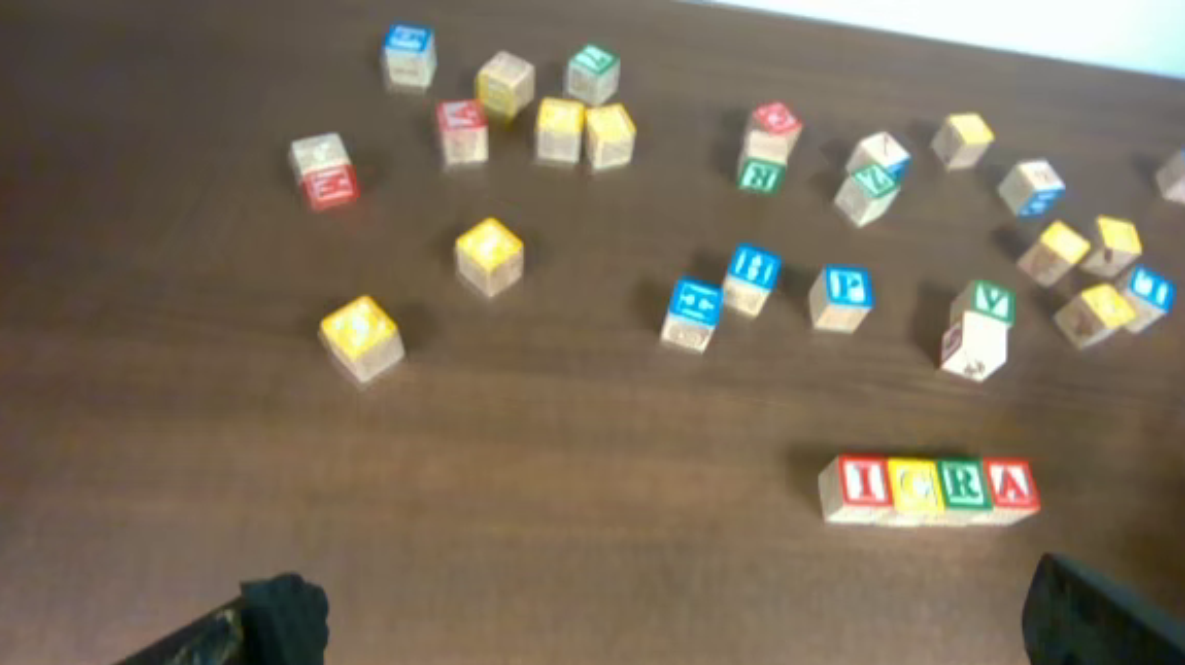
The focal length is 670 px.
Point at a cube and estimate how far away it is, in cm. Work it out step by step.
Pixel: (491, 250)
Edges: (466, 234), (514, 282)
Span in the image = √((514 - 466)² + (282 - 234)²) = 68 px
Actual span ≈ 4.2 cm
Depth = focal length × actual span / span in the image = 670 × 4.2 / 68 = 41.4 cm
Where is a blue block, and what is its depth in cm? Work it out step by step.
Pixel: (757, 266)
Edges: (732, 257), (778, 276)
Span in the image = √((778 - 732)² + (276 - 257)²) = 50 px
Actual span ≈ 3.2 cm
Depth = focal length × actual span / span in the image = 670 × 3.2 / 50 = 42.9 cm
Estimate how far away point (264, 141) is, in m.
0.466
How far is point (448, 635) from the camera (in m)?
0.330
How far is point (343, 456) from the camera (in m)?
0.365
